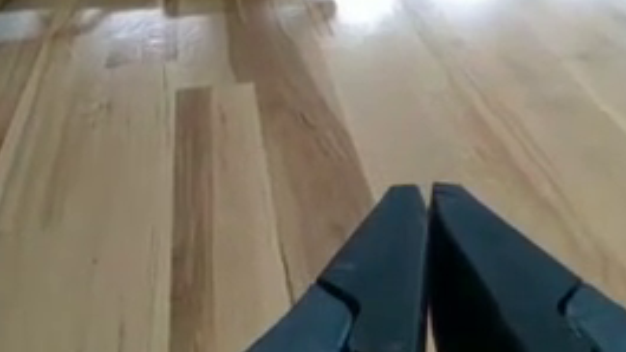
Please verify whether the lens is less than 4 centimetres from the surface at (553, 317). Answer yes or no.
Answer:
No
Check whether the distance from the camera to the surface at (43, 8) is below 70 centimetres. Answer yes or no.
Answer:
Yes
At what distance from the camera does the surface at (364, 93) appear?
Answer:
Around 42.8 centimetres.
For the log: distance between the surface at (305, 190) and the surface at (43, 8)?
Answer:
roughly 30.3 centimetres
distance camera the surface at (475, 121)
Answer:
39.7 centimetres or so.
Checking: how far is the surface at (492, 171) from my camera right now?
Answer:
Roughly 36.1 centimetres.
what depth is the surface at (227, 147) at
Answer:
Looks like 39.0 centimetres.
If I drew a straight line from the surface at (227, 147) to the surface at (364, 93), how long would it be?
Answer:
Best guess: 8.7 centimetres.
